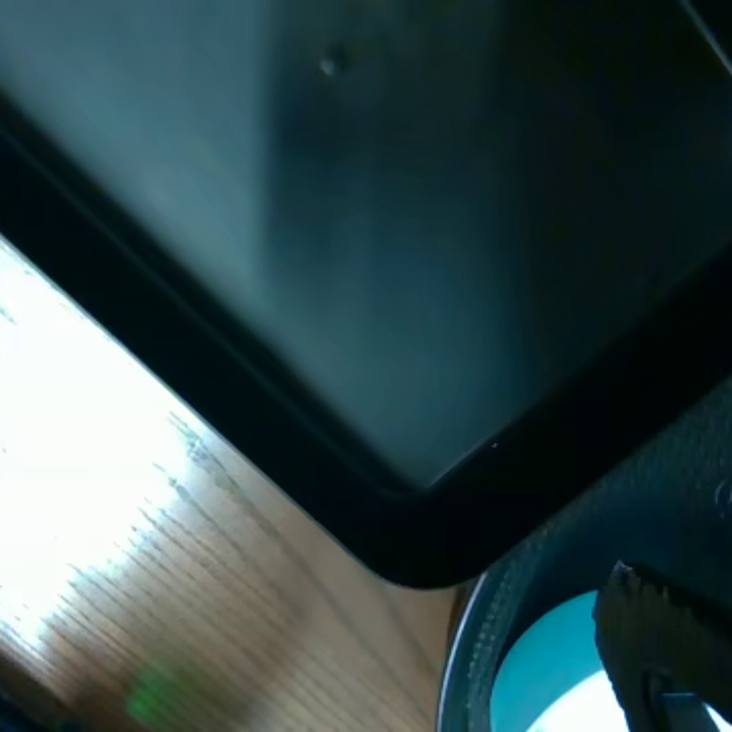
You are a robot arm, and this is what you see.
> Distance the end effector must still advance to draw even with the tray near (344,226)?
About 13.2 centimeters.
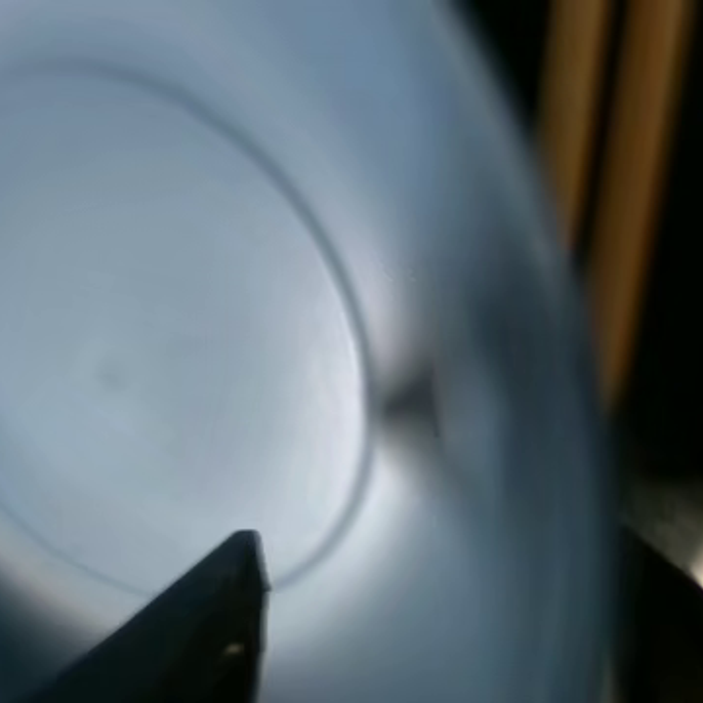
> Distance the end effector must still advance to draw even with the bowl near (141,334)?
About 4.3 centimeters.
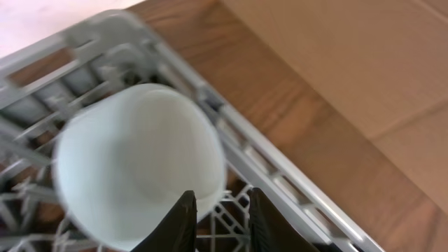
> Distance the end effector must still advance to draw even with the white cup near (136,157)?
About 5.6 centimeters.
